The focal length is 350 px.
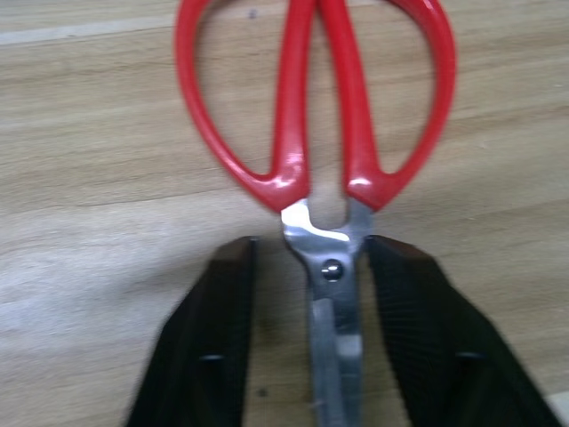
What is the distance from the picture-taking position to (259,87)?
113 mm

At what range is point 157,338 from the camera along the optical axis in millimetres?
71

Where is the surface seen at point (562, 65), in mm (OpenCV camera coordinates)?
(99, -53, 122)

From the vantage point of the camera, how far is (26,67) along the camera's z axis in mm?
110

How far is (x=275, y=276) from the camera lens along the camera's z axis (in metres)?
0.105

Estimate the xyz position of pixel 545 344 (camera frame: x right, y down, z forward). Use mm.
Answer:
(81, 40, 106)

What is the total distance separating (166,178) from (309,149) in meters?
0.045

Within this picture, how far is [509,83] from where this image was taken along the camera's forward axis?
0.392 ft

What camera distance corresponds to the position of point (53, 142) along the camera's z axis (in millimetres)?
107

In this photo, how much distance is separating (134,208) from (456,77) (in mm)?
114

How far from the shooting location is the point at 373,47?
0.118m

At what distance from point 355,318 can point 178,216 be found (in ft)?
0.196

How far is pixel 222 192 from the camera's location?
108 millimetres

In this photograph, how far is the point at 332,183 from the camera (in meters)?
0.110

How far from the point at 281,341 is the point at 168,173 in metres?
0.061

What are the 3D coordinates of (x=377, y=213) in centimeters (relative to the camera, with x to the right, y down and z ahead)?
(3.0, -0.1, 11.0)

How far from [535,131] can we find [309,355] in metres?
0.106

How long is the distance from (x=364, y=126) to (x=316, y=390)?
0.077m
